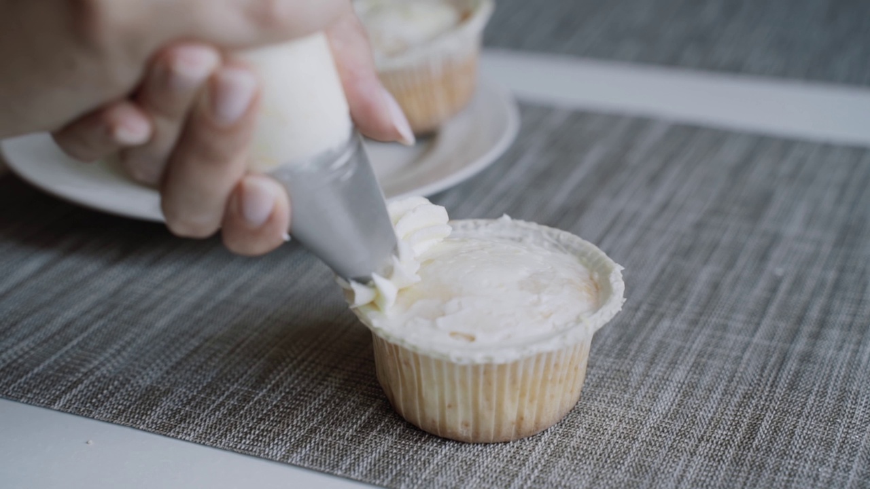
The camera is separated from the piping bag by 30.9 centimeters.
The distance between the camera and the metal piping tip comes out to 32.3 centimeters.
The depth of the cupcake at (485, 322) is 33.8 centimeters.
The spot at pixel (350, 59) appears at a camera distance of 36.2 centimeters.
